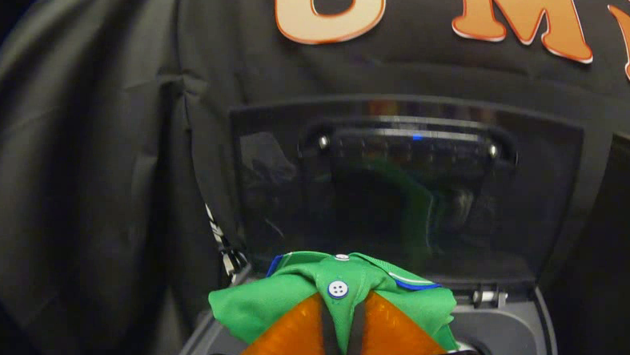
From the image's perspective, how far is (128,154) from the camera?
536 millimetres

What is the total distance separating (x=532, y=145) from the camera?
188 mm

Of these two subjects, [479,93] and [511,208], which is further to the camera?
[479,93]

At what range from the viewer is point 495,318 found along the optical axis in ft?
0.661

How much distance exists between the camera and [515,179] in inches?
7.88

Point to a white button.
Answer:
[337,288]

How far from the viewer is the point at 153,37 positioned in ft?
1.693

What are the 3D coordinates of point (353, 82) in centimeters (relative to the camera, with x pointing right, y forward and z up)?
(8.9, 59.9, 26.8)

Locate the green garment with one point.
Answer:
[248, 309]

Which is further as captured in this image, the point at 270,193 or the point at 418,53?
the point at 418,53

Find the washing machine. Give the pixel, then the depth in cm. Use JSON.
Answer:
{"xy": [513, 352], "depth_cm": 16.1}

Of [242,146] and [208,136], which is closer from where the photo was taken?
[242,146]

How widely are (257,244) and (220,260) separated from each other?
0.628 metres

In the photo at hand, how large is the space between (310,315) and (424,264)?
0.630 feet

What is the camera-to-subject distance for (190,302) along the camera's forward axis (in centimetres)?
73.6

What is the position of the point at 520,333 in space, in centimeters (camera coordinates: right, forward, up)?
(22.1, 16.9, -19.9)

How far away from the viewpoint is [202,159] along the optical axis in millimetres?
738

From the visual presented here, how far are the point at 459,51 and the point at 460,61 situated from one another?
27mm

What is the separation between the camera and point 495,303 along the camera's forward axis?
0.211 metres

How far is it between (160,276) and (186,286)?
0.117 metres
